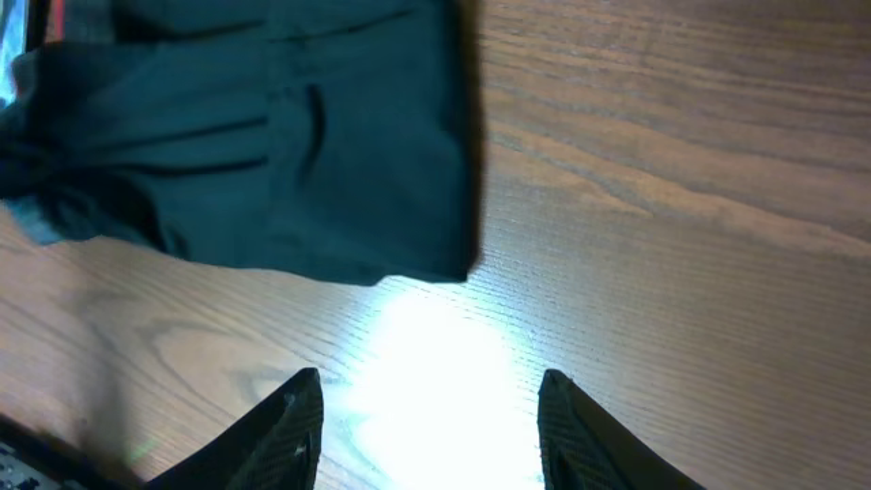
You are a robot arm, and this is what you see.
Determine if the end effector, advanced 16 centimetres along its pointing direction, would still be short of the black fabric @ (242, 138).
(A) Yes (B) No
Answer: A
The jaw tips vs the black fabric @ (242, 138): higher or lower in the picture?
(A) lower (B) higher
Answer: A
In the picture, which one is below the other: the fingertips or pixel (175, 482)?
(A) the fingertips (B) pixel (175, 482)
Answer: B
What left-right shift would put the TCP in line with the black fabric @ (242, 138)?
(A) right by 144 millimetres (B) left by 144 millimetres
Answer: B
